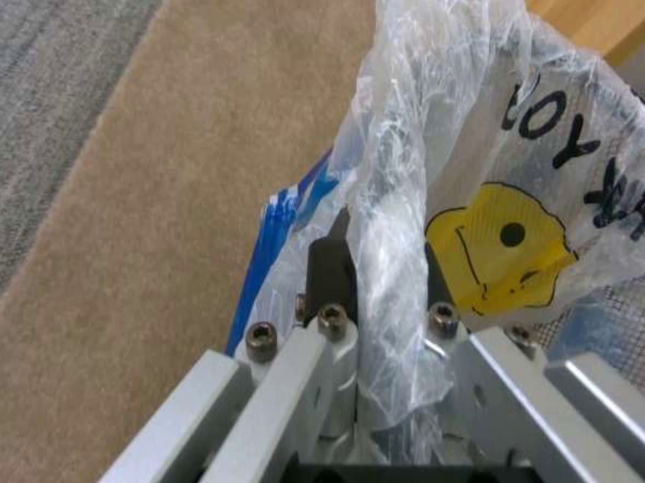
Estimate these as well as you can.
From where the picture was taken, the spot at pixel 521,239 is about 214 millimetres away.
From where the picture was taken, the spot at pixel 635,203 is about 173 millimetres away.
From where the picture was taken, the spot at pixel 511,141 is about 178 millimetres away.
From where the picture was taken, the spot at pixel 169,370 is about 401 millimetres away.
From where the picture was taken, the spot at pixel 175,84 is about 513 millimetres away.
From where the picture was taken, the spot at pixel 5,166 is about 402 millimetres away.
